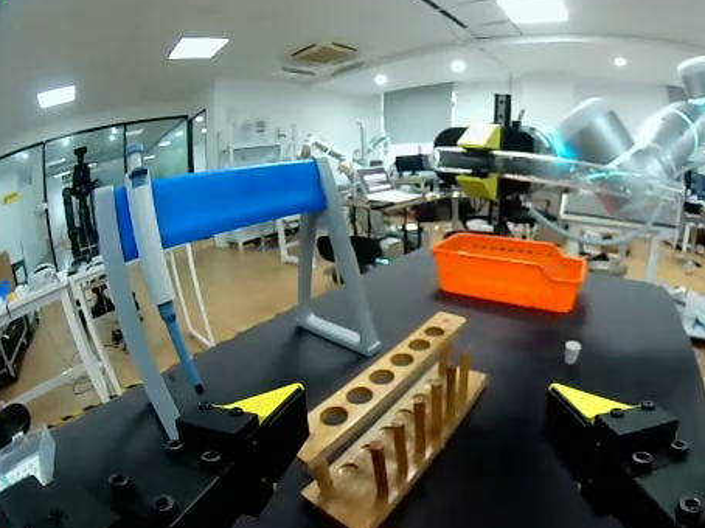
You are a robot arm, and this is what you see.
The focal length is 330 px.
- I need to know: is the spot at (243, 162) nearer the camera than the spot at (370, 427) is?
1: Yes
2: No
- 2: No
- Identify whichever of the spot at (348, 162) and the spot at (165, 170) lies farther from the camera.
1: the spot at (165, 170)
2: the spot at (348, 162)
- 1: the spot at (165, 170)
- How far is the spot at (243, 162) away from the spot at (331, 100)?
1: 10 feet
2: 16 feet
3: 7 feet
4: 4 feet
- 3: 7 feet
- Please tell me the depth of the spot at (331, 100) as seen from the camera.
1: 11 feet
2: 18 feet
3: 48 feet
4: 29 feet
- 2: 18 feet
